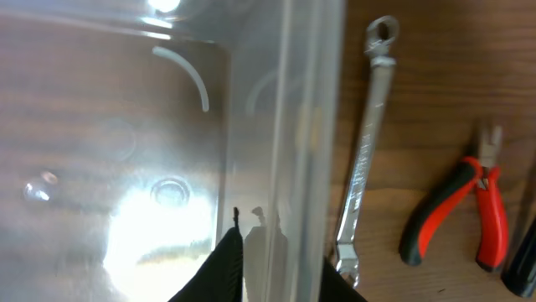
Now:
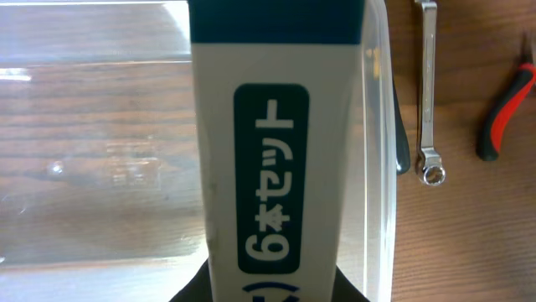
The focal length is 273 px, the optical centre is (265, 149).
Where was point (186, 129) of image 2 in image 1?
out of view
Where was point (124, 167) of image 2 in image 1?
out of view
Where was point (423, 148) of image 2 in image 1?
[339, 244]
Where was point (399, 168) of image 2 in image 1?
hidden
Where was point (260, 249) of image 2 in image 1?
moved
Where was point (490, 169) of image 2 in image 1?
[410, 269]
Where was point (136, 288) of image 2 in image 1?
out of view
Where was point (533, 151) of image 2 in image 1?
[456, 252]
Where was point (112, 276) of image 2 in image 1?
out of view
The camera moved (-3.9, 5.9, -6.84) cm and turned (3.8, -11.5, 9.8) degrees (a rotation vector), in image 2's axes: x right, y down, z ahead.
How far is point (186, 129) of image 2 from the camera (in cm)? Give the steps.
In image 1: out of view, so can't triangulate
Estimated depth ≈ 21.8 cm
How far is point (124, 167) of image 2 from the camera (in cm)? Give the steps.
In image 1: out of view, so can't triangulate
Estimated depth ≈ 21.8 cm
